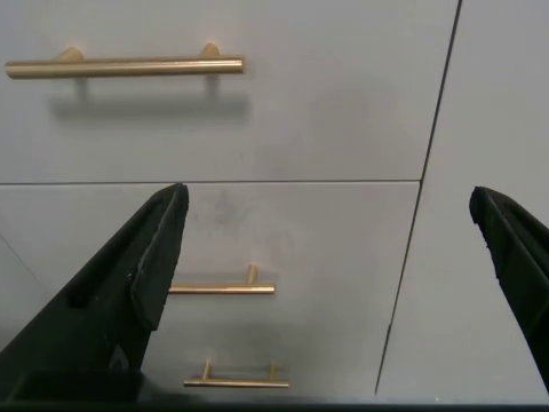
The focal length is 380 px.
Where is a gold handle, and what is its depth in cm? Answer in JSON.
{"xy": [69, 66], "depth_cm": 22.1}
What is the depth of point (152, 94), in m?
0.259
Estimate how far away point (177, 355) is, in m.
0.551
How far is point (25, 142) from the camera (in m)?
0.284
